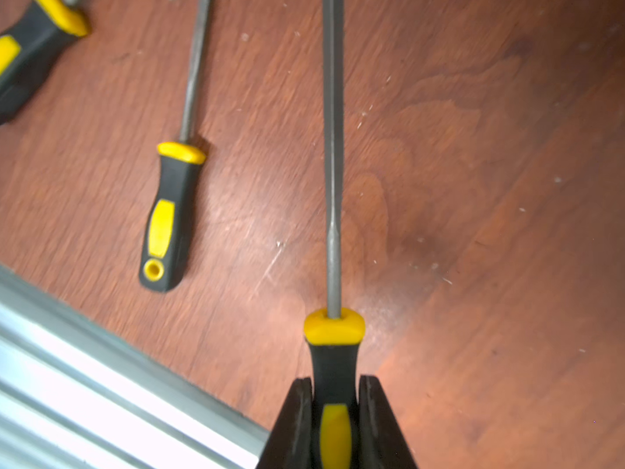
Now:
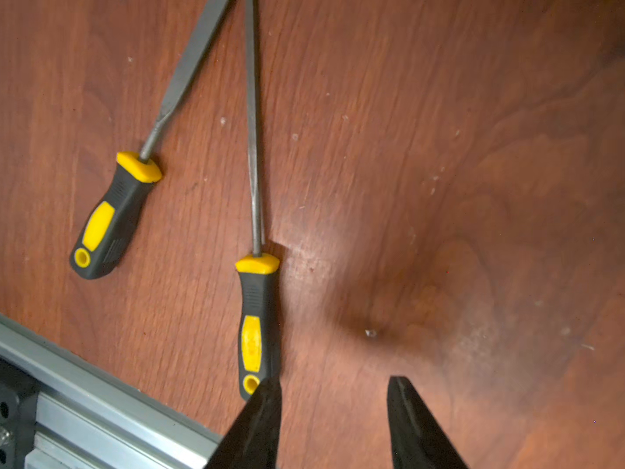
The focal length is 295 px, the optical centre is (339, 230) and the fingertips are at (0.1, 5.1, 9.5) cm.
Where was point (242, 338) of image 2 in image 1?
[151, 223]
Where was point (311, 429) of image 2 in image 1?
[207, 331]
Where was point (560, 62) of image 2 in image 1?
[475, 44]
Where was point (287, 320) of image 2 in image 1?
[202, 220]
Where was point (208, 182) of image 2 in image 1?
[142, 56]
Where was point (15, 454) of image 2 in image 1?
out of view
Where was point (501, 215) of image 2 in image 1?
[408, 160]
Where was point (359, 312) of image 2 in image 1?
[274, 223]
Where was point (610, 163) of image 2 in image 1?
[491, 137]
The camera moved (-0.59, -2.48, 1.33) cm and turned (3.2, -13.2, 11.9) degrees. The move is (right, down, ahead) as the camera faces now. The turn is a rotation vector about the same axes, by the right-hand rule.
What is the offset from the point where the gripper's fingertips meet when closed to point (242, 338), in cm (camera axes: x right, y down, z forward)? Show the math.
In image 1: (151, 223)
Lens distortion: small, but non-square pixels can throw off triangulation
Depth by eye ~ 12.1 cm
Right of the camera ~ -4.0 cm
Down from the camera ~ 4.1 cm
From the fingertips = (right, down, depth) - fingertips = (-4.0, 4.1, 12.1) - (0.1, 5.1, 9.5) = (-4.1, -1.0, 2.6) cm
Between the fingers? no
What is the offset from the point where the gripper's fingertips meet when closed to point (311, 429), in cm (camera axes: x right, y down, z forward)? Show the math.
In image 1: (207, 331)
Lens distortion: small, but non-square pixels can throw off triangulation
Depth by eye ~ 13.9 cm
Right of the camera ~ -1.3 cm
Down from the camera ~ 8.8 cm
From the fingertips = (right, down, depth) - fingertips = (-1.3, 8.8, 13.9) - (0.1, 5.1, 9.5) = (-1.4, 3.7, 4.4) cm
Between the fingers? no
